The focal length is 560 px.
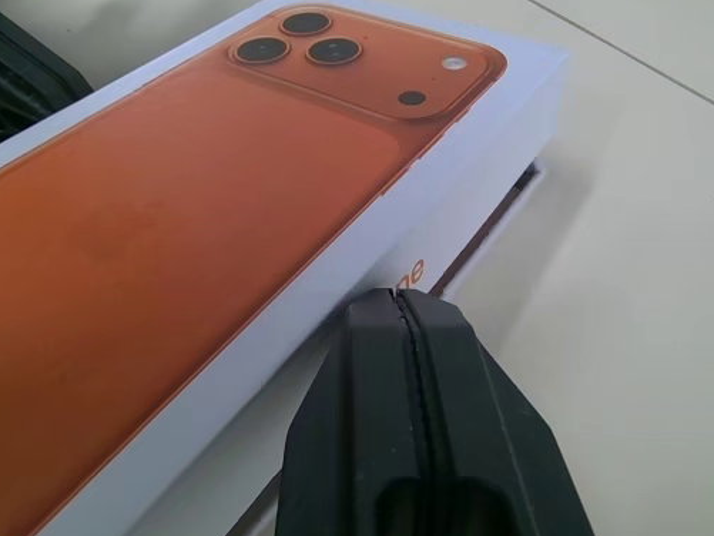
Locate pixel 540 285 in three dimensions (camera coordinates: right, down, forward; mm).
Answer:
(47, 5, 146)

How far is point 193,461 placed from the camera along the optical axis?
0.249 feet

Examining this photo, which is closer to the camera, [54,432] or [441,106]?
[54,432]

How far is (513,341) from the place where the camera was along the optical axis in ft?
0.450

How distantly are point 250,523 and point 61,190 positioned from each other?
2.91 inches

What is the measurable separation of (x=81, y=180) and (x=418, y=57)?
3.18 inches

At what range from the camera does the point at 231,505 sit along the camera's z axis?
92mm

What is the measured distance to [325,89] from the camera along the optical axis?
128 millimetres

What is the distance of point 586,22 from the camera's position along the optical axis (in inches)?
9.37

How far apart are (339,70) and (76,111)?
0.062m

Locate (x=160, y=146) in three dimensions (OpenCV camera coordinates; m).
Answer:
(-0.042, -0.026, 0.118)

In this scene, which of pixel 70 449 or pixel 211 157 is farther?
pixel 211 157

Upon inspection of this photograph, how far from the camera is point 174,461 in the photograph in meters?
0.074

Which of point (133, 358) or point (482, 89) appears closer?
point (133, 358)

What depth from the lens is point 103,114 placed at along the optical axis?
12.6cm

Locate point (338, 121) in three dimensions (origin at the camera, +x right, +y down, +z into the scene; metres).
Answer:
(-0.004, -0.031, 0.119)

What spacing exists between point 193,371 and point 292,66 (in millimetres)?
86

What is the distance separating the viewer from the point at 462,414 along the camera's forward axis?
2.48 inches

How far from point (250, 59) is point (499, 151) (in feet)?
0.216

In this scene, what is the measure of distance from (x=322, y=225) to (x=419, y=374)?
0.038 metres

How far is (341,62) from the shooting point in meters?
0.136
